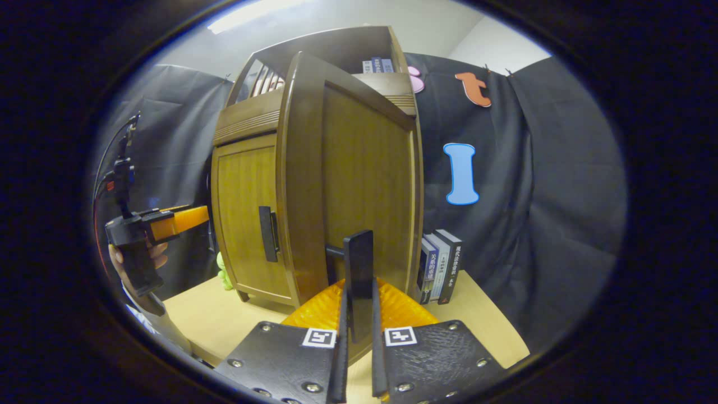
In terms of distance to the camera, which is greater: the surface at (270,205) or the surface at (340,178)?
the surface at (270,205)
Tell me if the surface at (463,295) is beyond 100 centimeters from the camera.
no
The surface at (389,91) or the surface at (359,96): which one is nearer the camera?
the surface at (359,96)
